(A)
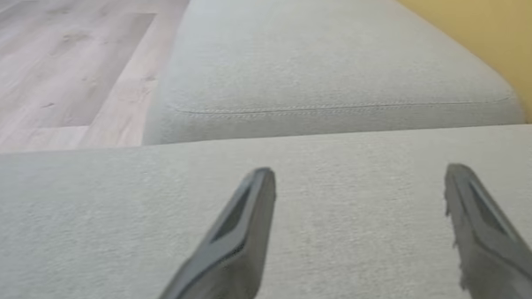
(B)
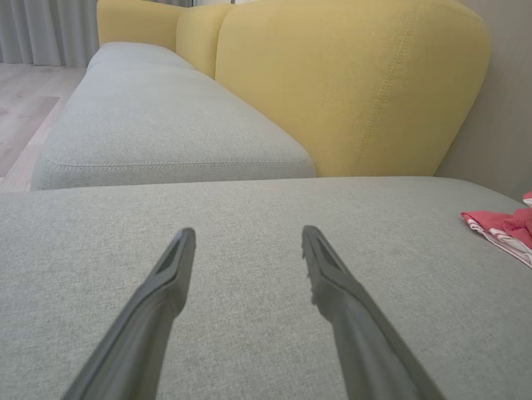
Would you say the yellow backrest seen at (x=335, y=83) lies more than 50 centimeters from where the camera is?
yes
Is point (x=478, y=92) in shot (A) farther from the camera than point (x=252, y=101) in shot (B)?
no
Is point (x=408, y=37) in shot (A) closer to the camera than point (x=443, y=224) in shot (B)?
no
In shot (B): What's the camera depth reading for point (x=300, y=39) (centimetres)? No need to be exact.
~75 centimeters
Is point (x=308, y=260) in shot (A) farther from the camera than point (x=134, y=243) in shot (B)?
yes
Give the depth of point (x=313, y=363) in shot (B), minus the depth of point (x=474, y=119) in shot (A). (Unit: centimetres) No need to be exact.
-42 centimeters
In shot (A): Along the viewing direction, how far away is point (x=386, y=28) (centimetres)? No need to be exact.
~78 centimeters
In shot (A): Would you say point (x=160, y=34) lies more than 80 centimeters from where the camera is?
yes
